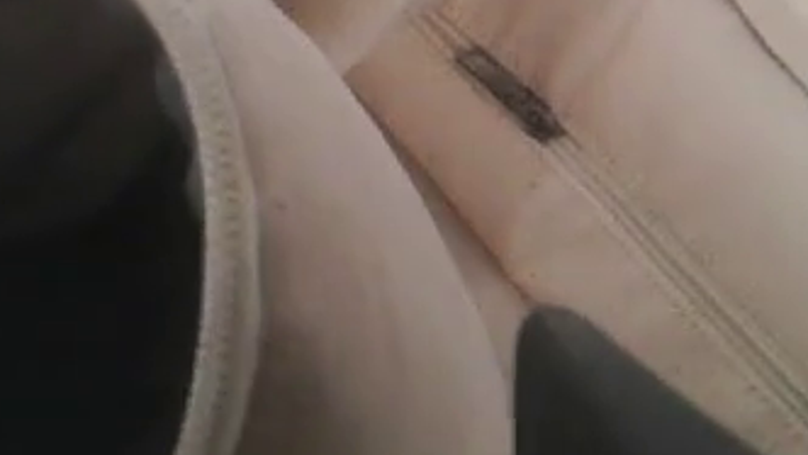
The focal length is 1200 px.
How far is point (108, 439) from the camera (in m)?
0.31
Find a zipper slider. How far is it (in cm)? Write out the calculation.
Pixel: (522, 103)
Edge pixels: (463, 48), (556, 137)
Size in pixels = sqrt((556 - 463)^2 + (137 - 48)^2) = 129 px
Real size: about 4.0 cm
Depth = focal length * real size / size in pixels = 1200 * 4.0 / 129 = 37.2 cm
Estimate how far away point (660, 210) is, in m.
0.32
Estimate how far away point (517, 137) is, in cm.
34.8
